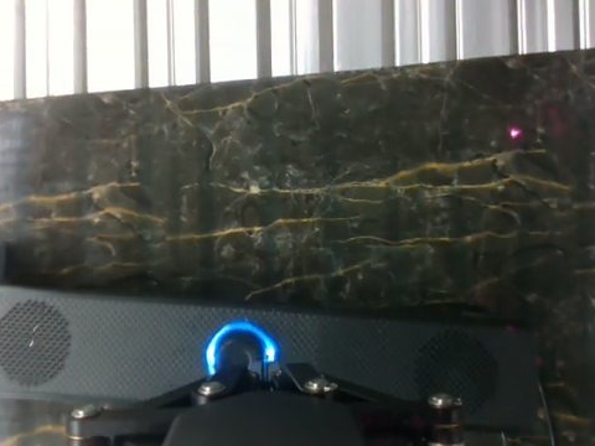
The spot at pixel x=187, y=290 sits 352 mm from the camera.
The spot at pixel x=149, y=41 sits 354 mm from the camera.
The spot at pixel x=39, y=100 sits 351 mm from the camera.
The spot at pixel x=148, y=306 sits 296 mm from the camera.
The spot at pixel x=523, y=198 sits 354 mm from the camera.
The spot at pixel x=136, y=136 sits 351 mm from the camera.
